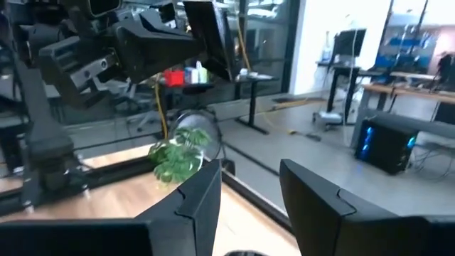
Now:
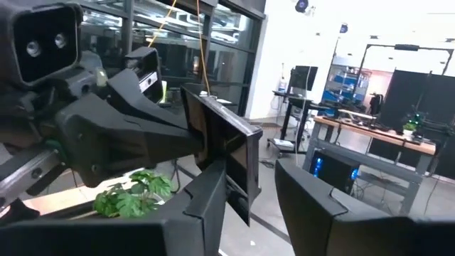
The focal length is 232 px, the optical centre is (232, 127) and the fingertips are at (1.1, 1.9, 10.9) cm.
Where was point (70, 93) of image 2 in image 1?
[118, 19]
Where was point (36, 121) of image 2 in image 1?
[100, 36]
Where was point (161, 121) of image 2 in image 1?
[174, 33]
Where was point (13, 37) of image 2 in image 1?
out of view
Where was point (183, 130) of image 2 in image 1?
[189, 37]
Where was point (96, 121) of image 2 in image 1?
[134, 32]
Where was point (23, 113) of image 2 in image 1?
[93, 33]
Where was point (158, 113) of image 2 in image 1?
[172, 31]
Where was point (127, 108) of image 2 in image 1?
[153, 29]
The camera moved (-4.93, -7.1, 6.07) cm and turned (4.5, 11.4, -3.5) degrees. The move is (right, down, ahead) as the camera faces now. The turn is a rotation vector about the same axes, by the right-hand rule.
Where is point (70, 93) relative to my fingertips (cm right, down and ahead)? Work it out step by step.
In image 1: (118, 19)
Lens distortion: small
Without the rotation = (118, 19) rotated by (-4.5, -11.4, 3.5) degrees = (67, 20)
Disparity in y = 20 - 93 = -73 px
Pixels from centre = 20 - 127 = -107 px
Depth = (focal length * move down - pixels from centre * move ahead) / disparity = (232 * (-7.1) - (-107) * 6.07) / (-73) = (-1647.2 - (-649.49)) / (-73) = -997.71 / (-73) = 13.7 cm
Right of the camera = (x - centre x) * depth / focal length = (70 - 232) * 13.7 / 232 = -9.6 cm
Down from the camera = (y - centre y) * depth / focal length = (93 - 127) * 13.7 / 232 = -2.0 cm
From the fingertips = (right, down, depth) - fingertips = (-9.6, -2.0, 13.7) - (1.1, 1.9, 10.9) = (-10.7, -3.9, 2.8) cm
Between the fingers? no
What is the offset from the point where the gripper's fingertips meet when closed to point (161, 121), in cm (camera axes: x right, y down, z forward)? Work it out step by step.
In image 1: (174, 33)
Lens distortion: small
Without the rotation = (174, 33) rotated by (-4.5, -11.4, 3.5) degrees = (130, 43)
Disparity in y = 43 - 121 = -78 px
Pixels from centre = 43 - 127 = -84 px
Depth = (focal length * move down - pixels from centre * move ahead) / disparity = (232 * (-7.1) - (-84) * 6.07) / (-78) = (-1647.2 - (-509.88)) / (-78) = -1137.32 / (-78) = 14.6 cm
Right of the camera = (x - centre x) * depth / focal length = (161 - 232) * 14.6 / 232 = -4.5 cm
Down from the camera = (y - centre y) * depth / focal length = (121 - 127) * 14.6 / 232 = -0.4 cm
From the fingertips = (right, down, depth) - fingertips = (-4.5, -0.4, 14.6) - (1.1, 1.9, 10.9) = (-5.6, -2.3, 3.7) cm
Between the fingers? no
